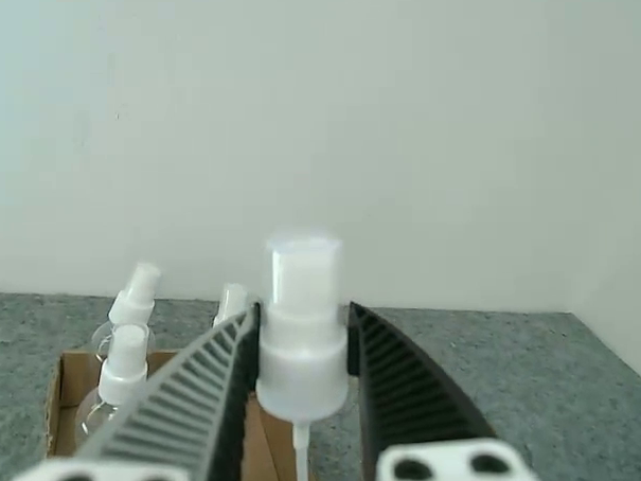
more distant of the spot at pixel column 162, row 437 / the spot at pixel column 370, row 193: the spot at pixel column 370, row 193
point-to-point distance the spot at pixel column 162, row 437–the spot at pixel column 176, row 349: 40.7 centimeters
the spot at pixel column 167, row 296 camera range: 53.0 centimeters
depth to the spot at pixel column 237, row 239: 52.5 centimeters
